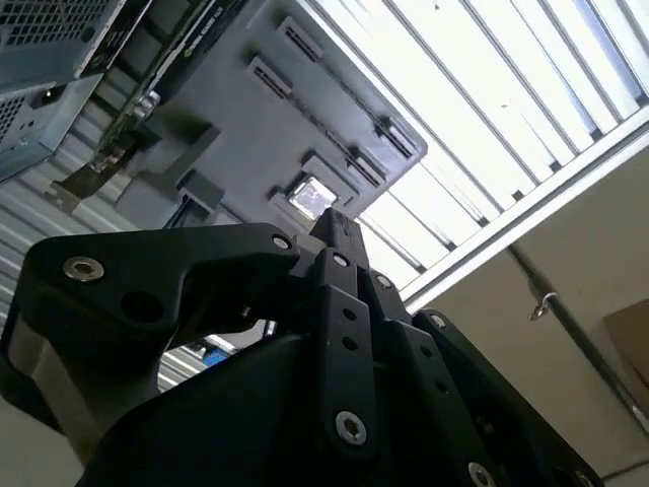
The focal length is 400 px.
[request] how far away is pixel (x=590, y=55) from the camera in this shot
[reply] 0.314 m
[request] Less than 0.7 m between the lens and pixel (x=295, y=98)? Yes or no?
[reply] yes
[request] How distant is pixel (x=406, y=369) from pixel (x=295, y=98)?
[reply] 0.284 m
